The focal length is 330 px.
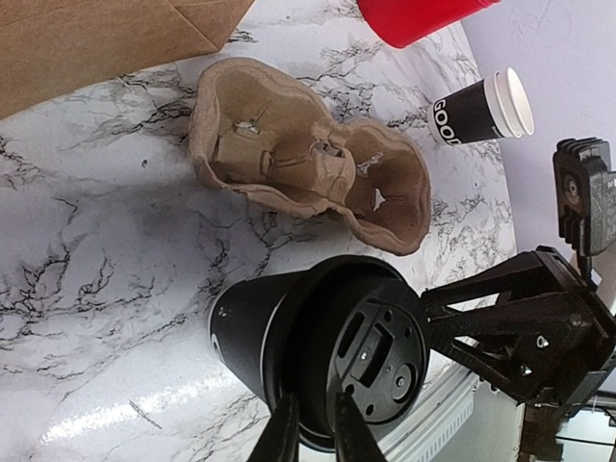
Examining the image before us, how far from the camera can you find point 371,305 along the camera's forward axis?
118 mm

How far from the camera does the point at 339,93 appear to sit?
29.4cm

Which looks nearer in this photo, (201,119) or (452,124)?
(201,119)

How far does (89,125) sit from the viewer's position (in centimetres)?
15.9

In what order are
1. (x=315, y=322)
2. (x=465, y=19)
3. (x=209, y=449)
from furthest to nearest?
1. (x=465, y=19)
2. (x=209, y=449)
3. (x=315, y=322)

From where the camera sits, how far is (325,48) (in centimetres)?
28.9

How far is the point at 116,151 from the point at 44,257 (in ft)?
0.253

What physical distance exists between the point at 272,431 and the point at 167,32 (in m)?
0.208

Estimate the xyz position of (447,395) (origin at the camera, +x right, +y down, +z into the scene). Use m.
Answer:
(0.183, 0.216, 0.385)

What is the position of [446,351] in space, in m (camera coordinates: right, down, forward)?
(0.070, 0.061, 0.156)

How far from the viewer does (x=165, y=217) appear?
188 millimetres

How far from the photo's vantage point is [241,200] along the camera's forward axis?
22.3 centimetres

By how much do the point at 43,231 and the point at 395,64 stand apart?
403 mm

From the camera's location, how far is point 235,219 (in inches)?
8.63

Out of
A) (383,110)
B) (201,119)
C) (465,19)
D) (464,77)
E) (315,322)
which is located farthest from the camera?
(465,19)

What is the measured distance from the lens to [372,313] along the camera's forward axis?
119 mm

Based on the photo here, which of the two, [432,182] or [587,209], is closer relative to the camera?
[587,209]

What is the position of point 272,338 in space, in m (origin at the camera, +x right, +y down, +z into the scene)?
(-0.014, 0.035, 0.110)

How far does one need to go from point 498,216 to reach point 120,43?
1.965 ft

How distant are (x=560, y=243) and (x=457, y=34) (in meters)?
0.491

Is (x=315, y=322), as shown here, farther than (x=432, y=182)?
No

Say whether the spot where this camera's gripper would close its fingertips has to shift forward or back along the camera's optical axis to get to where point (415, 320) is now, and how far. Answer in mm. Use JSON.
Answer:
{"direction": "forward", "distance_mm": 43}

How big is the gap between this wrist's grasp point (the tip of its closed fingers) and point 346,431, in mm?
25

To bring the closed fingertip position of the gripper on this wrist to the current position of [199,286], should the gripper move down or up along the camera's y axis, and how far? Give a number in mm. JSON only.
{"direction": "up", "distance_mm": 22}

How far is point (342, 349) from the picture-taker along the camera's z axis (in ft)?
0.361

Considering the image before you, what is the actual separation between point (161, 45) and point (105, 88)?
0.045 metres

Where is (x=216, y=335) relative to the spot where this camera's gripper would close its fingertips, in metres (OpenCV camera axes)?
(-0.057, 0.003, 0.082)
